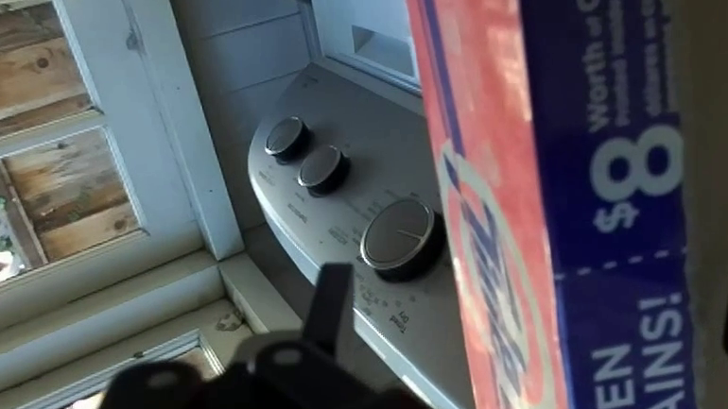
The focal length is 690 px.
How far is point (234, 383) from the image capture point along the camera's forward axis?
0.116 metres

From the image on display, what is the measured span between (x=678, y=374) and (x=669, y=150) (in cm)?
6.1

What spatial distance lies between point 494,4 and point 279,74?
3.005ft

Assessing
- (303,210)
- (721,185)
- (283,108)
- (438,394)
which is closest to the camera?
(721,185)

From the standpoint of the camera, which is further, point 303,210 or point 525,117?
point 303,210

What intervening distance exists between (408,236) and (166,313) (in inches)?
23.25

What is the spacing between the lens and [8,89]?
2.215 m

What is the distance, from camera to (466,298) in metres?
0.249

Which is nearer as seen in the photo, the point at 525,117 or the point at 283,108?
the point at 525,117

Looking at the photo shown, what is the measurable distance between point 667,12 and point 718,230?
0.057m

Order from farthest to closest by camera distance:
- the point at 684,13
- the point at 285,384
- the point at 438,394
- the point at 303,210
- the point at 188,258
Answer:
1. the point at 188,258
2. the point at 303,210
3. the point at 438,394
4. the point at 684,13
5. the point at 285,384

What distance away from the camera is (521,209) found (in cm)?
16.3

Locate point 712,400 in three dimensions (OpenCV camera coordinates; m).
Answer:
(0.092, 0.052, 0.178)

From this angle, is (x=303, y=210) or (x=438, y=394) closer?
(x=438, y=394)

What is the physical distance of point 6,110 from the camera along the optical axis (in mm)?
2228

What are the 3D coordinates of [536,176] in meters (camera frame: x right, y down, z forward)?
(0.037, -0.006, 0.148)

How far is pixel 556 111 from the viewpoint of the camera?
0.140 meters

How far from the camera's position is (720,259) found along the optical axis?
0.164 metres

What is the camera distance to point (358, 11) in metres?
0.727

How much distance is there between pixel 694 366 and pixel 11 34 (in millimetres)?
2374

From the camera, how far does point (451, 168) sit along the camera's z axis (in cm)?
21.0

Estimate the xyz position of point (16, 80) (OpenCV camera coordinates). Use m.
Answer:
(-1.069, -0.382, 2.220)

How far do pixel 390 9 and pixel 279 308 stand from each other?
1.417 feet
